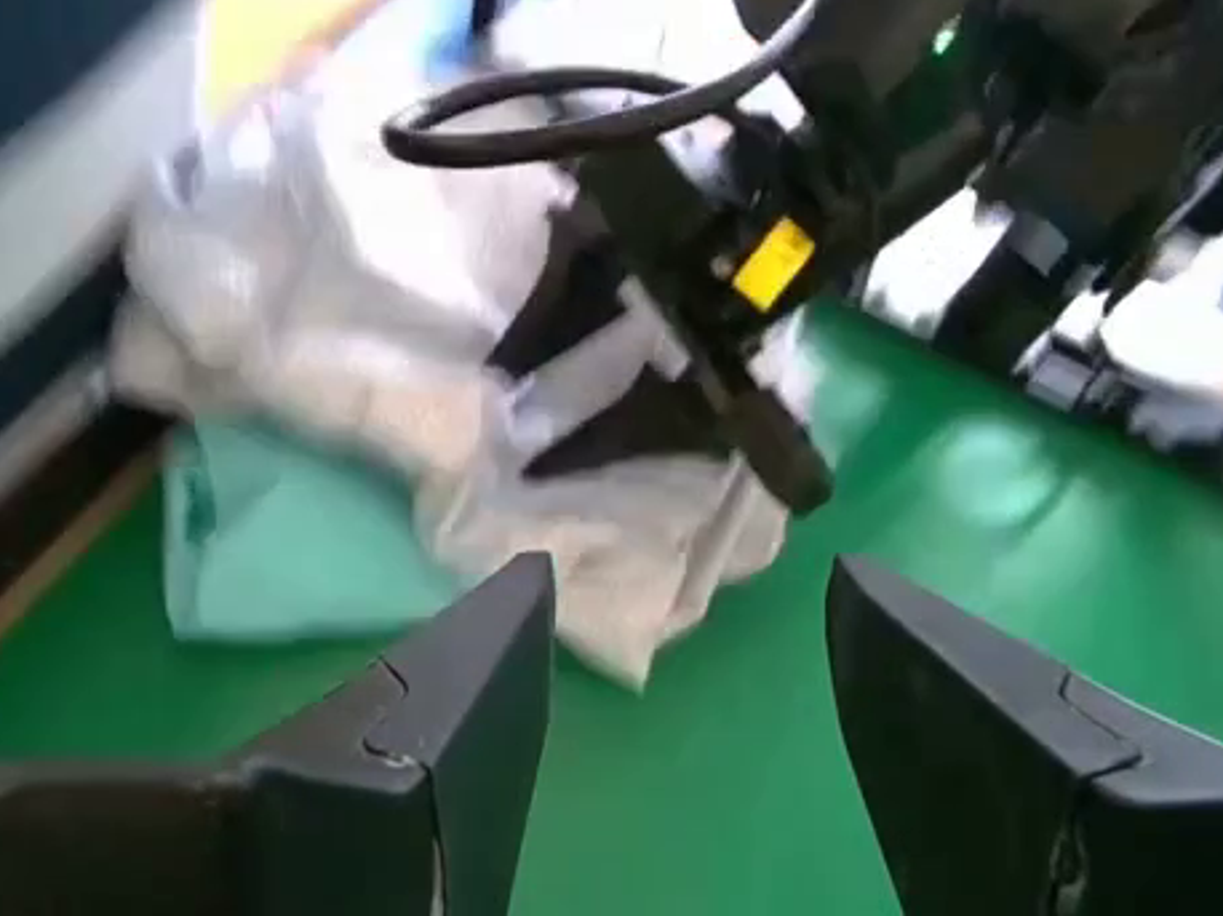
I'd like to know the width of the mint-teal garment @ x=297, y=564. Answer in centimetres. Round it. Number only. 10
